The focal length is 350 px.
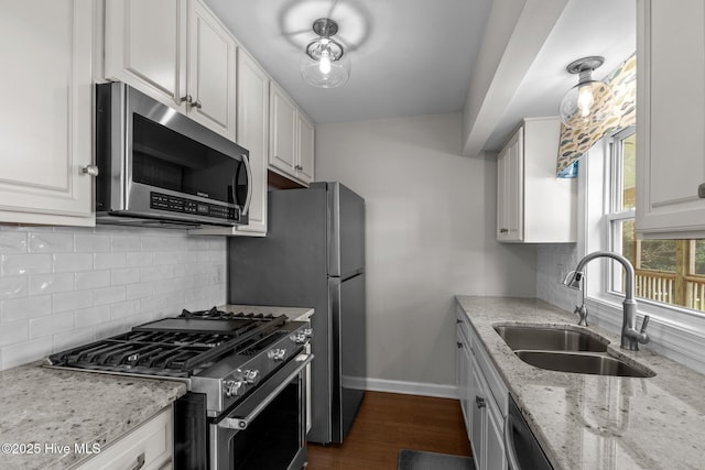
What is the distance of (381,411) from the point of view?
2773 millimetres

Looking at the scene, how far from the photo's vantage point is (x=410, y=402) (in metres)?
2.92

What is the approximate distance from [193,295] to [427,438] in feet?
6.01

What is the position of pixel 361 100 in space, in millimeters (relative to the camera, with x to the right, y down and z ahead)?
(74, -1069, 2760)

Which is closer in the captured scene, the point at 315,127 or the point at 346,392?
the point at 346,392

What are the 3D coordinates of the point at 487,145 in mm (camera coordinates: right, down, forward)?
(1110, -734, 2854)

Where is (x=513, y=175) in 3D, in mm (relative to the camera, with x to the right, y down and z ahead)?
(1142, -421, 2455)

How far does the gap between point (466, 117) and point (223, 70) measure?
1.78 m

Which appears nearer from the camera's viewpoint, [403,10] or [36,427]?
[36,427]

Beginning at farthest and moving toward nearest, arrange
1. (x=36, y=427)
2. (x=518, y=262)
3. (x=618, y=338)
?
(x=518, y=262), (x=618, y=338), (x=36, y=427)

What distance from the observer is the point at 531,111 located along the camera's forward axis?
215 centimetres

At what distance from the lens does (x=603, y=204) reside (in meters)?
2.08

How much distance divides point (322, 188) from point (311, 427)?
1.57 m

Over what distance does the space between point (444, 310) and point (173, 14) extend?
2.73 metres

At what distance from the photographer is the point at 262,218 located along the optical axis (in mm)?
2195

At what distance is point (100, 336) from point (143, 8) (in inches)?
52.3

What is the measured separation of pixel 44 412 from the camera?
2.91 ft

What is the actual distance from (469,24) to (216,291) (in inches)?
85.3

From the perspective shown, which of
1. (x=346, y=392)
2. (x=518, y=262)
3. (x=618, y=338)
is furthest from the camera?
(x=518, y=262)

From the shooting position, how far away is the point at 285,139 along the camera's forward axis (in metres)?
2.54

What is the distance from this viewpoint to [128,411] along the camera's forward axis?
900mm

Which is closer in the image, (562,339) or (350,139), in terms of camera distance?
(562,339)

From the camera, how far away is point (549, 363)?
156 cm
